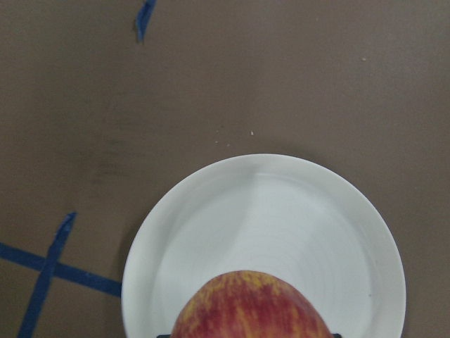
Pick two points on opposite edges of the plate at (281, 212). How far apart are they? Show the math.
Actual size ≈ 18.5 cm
Edge pixels: (131, 246), (396, 246)
Apparent size = 396 - 131 = 265 px
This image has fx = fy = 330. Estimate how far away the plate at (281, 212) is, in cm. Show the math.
Distance = focal length × actual size / apparent size = 330 × 18.5 / 265 = 23.0 cm
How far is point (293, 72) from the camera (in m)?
0.250
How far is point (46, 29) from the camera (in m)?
0.241
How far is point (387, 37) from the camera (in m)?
0.258
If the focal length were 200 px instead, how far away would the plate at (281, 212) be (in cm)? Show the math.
Distance = focal length × actual size / apparent size = 200 × 18.5 / 265 = 14.0 cm
